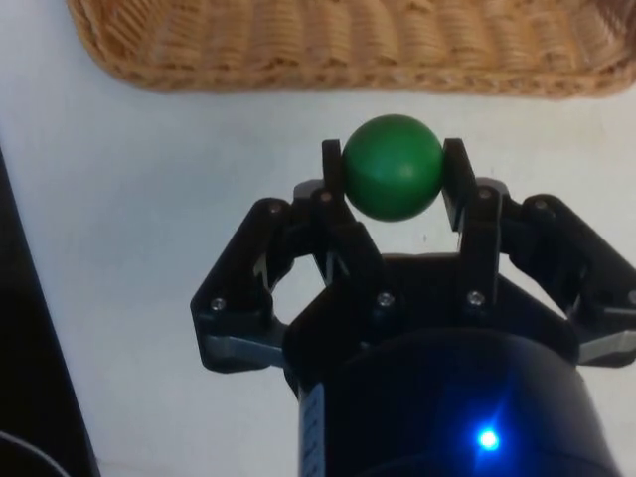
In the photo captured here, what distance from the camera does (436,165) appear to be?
0.201 meters

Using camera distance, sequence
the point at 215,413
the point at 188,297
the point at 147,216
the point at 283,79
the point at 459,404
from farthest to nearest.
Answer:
1. the point at 215,413
2. the point at 188,297
3. the point at 147,216
4. the point at 283,79
5. the point at 459,404

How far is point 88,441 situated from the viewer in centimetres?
61.8

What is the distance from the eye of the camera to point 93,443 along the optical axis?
24.38 inches

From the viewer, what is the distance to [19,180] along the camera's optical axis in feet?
1.388

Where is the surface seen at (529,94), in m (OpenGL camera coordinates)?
(0.110, 0.081, -0.319)

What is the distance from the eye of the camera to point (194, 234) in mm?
452

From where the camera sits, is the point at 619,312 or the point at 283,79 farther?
the point at 283,79

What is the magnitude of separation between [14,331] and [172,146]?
24.2cm

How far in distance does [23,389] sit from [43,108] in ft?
1.005

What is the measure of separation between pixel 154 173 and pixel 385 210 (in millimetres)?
258

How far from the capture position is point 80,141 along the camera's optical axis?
0.404m

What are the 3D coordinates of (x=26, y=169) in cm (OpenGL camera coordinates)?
(-20.1, 5.5, -41.7)

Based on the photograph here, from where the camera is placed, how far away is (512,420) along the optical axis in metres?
0.105

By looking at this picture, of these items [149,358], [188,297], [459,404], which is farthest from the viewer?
[149,358]

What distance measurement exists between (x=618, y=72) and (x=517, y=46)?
0.052m

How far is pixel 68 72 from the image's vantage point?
37.4cm

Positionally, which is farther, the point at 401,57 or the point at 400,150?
the point at 401,57

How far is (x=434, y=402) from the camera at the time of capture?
0.108 metres

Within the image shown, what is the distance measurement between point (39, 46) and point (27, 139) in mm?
68

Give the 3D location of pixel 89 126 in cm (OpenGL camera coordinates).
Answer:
(-15.0, 8.0, -39.7)

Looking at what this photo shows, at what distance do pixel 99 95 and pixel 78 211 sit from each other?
0.096m

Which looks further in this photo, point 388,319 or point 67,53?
point 67,53
